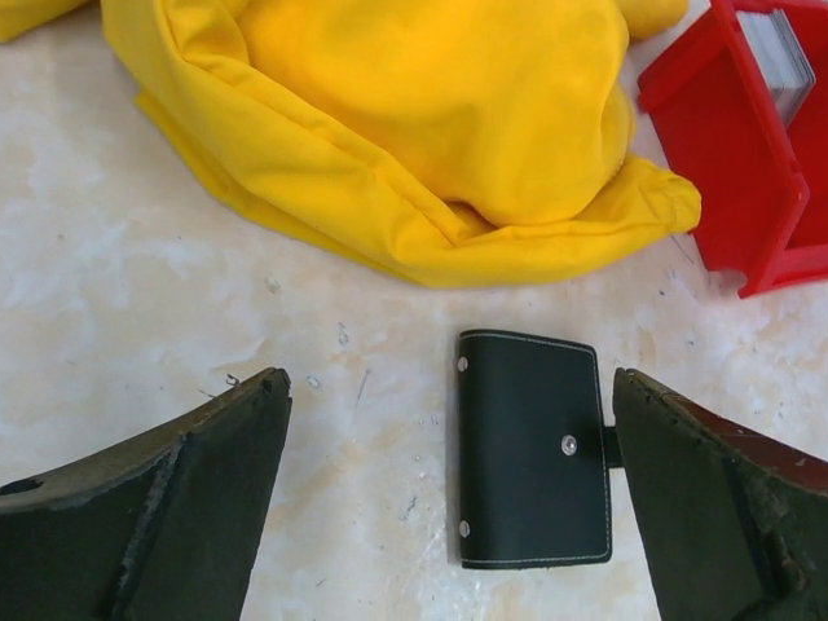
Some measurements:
- The red bin at pixel (818,229) doesn't move. Which way, right or left, does the black card holder at pixel (533,458) need to travel in the image to reach it?
= right
- The red bin at pixel (818,229) is fixed in place. Closer to the camera or farther from it: which way does the black card holder at pixel (533,458) have to go to reach it?
= farther
- To get the black card holder at pixel (533,458) onto the red bin at pixel (818,229), is the required image direction down or up?
= up
